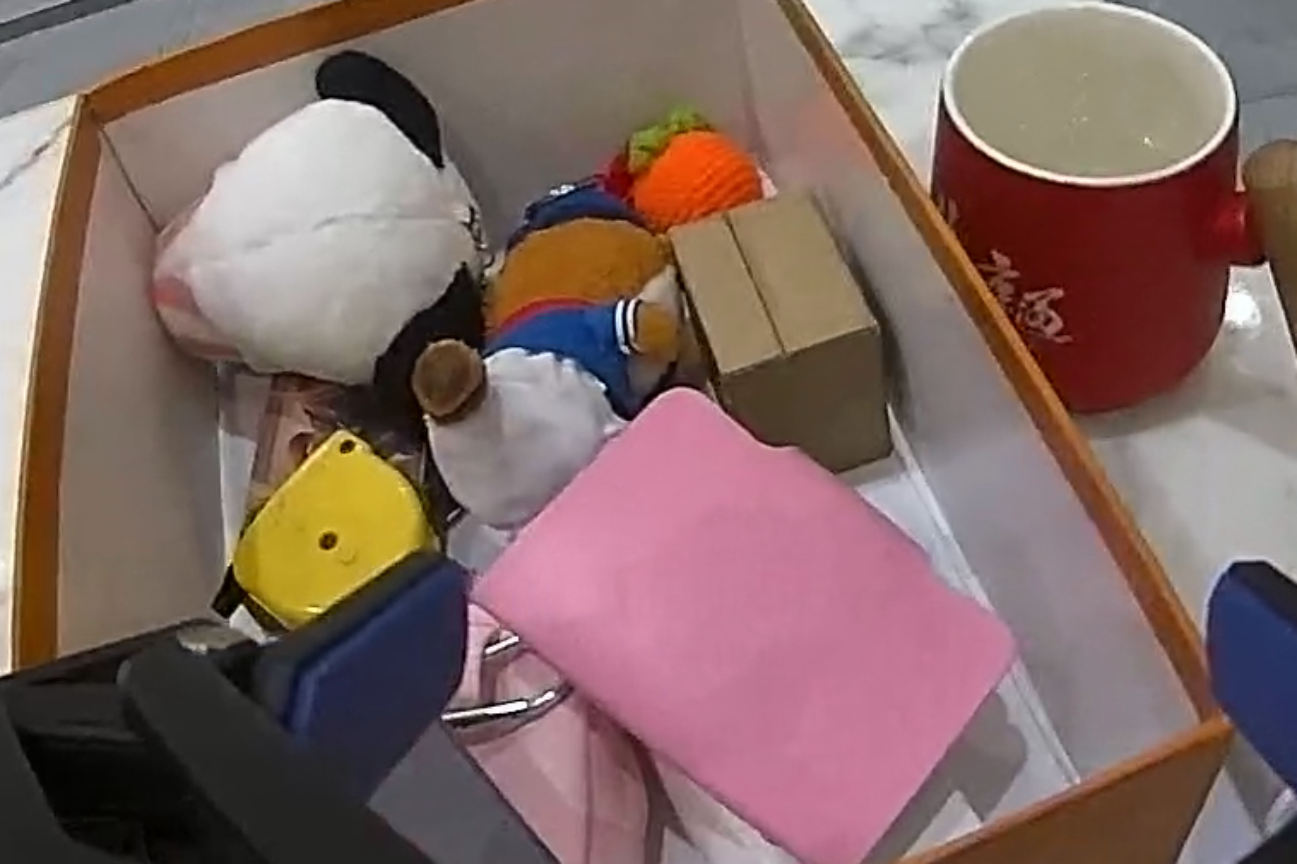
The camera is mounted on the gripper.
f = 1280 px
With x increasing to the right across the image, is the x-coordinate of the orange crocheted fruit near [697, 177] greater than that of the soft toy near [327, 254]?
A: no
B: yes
B: yes
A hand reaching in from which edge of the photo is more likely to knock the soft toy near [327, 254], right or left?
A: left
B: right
A: left
